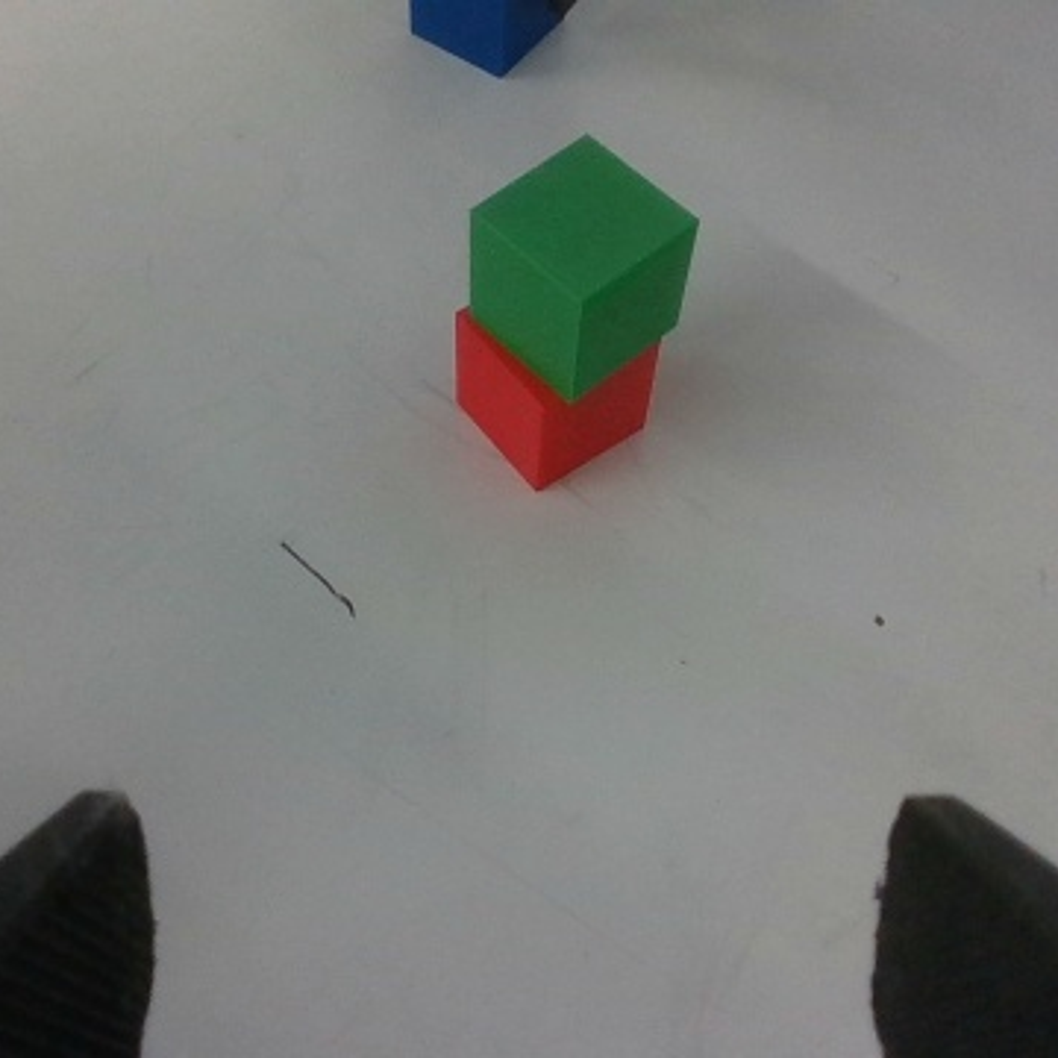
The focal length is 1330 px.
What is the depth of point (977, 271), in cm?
52.5
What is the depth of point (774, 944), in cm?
39.6
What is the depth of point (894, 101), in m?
0.571
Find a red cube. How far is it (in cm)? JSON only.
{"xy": [551, 436], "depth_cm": 45.1}
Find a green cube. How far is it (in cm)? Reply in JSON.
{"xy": [583, 239], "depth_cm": 40.1}
